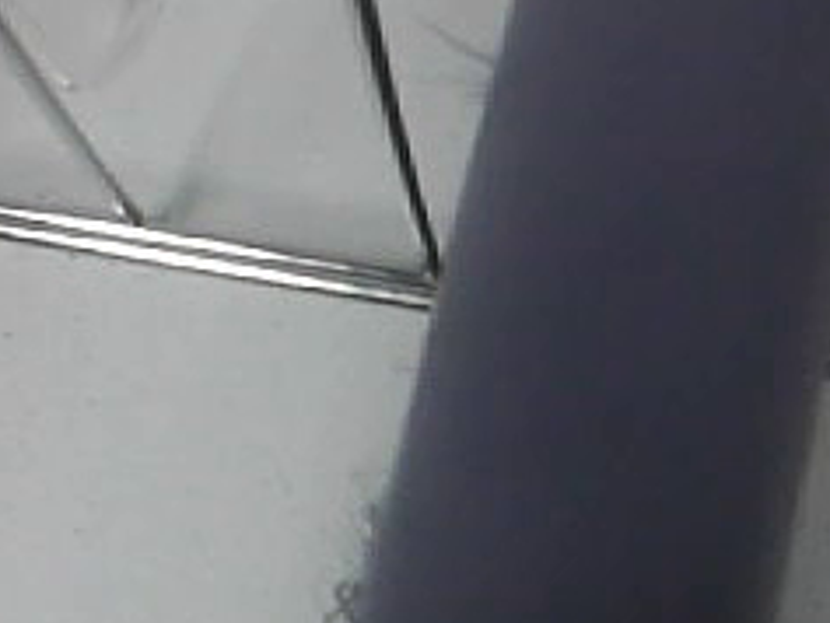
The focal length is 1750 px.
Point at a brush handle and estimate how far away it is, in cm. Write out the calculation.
Position in the image: (628, 512)
Edges: (403, 438), (791, 515)
Size in the image = sqrt((791 - 403)^2 + (515 - 438)^2) = 396 px
Real size ≈ 2.9 cm
Distance from the camera = focal length * real size / size in the image = 1750 * 2.9 / 396 = 12.8 cm
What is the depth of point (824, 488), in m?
0.22
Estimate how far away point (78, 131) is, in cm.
23.4
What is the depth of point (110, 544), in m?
0.23
